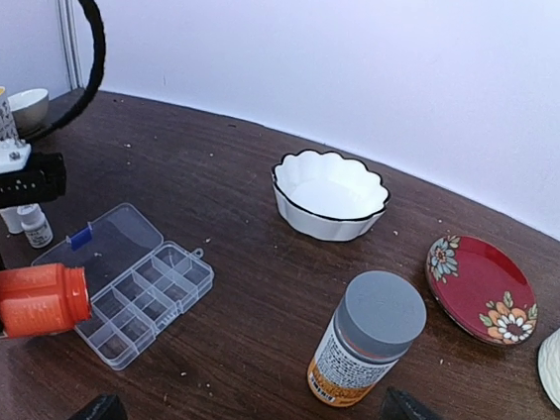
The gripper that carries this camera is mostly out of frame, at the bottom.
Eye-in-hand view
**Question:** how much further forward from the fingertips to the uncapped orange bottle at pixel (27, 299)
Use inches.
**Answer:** 4.0

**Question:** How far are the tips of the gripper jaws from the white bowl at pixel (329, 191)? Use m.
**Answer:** 0.363

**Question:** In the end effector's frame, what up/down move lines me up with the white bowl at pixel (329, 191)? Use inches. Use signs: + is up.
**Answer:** -1.2

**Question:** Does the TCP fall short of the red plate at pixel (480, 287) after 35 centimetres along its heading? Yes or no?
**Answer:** no

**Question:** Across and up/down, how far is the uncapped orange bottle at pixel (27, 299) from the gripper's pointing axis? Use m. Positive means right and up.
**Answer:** (-0.158, -0.035)

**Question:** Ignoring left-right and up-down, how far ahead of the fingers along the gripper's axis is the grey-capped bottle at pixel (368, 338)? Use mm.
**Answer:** 67

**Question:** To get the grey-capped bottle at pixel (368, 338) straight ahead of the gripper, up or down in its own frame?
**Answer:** down

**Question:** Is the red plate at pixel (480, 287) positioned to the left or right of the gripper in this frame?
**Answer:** right

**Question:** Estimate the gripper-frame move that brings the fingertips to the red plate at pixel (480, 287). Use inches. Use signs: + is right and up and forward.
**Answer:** (10.4, -3.7, 8.1)

